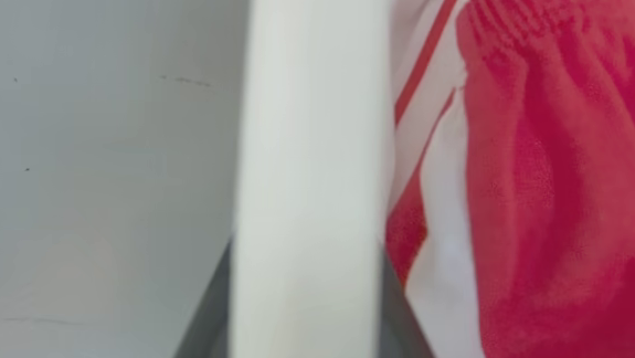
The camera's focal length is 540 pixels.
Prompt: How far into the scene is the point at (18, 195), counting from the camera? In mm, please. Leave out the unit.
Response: 192

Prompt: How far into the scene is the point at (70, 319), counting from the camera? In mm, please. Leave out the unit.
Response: 196

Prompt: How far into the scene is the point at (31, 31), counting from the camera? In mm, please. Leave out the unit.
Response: 190

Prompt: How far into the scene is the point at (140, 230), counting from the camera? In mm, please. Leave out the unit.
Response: 199

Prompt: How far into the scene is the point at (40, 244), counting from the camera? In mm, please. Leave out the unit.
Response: 194

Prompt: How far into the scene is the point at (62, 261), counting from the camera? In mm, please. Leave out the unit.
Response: 195

